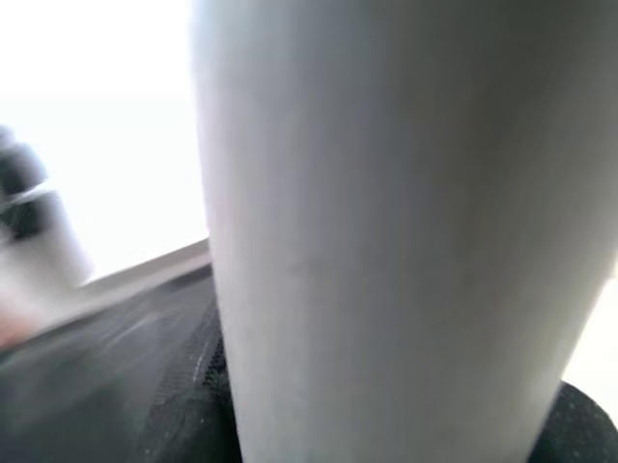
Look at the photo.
Quick sanity check: the leg at (385, 231) more than 6.4 cm out from the camera?

No

In this picture, how far from the camera is pixel (562, 415)? In cm, please. Just the number.

6.5

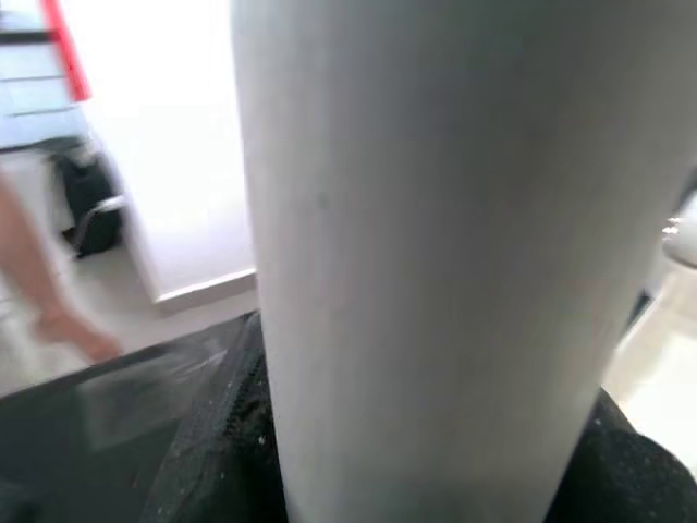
Quick sanity check: the leg at (437, 251) more than 2 cm out from the camera?

Yes

In this picture, how far from the camera is pixel (322, 345)? In cm, please. Just the number.

5.5

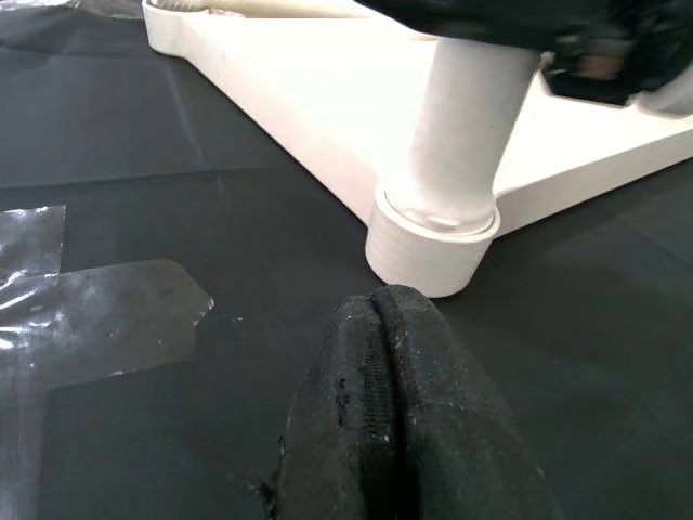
Quick sanity check: pixel (465, 354) more than 11 cm out from the camera?

No

In this picture, how far from the camera is the socket at (430, 244)? In cm, please. Just the number.

17.8

